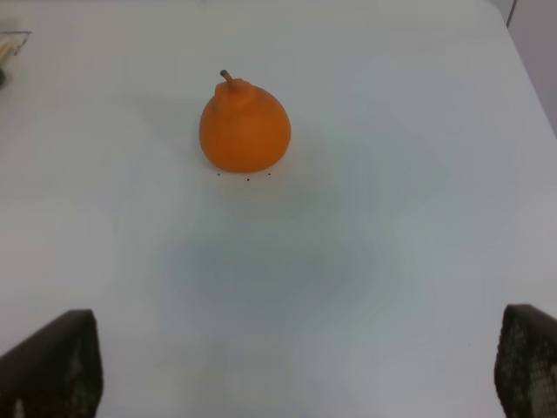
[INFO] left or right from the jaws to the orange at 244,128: Left
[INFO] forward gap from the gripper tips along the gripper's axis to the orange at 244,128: 35 cm
